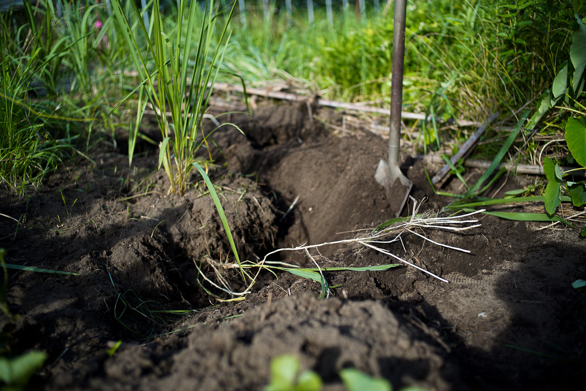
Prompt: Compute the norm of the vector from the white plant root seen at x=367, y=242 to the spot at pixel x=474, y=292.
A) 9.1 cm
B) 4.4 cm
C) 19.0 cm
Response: C) 19.0 cm

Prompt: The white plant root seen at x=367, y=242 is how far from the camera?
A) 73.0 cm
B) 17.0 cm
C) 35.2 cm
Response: A) 73.0 cm

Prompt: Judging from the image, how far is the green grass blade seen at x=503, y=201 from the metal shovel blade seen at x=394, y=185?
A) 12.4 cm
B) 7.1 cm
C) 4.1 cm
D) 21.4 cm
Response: D) 21.4 cm

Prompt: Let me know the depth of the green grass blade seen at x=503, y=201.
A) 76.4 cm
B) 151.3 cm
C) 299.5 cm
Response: A) 76.4 cm

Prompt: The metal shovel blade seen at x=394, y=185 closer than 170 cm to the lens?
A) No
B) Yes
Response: B) Yes

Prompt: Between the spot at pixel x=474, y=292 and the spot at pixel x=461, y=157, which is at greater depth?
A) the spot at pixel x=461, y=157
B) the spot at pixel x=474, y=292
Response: A) the spot at pixel x=461, y=157

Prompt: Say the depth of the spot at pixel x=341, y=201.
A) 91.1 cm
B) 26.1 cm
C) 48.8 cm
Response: A) 91.1 cm

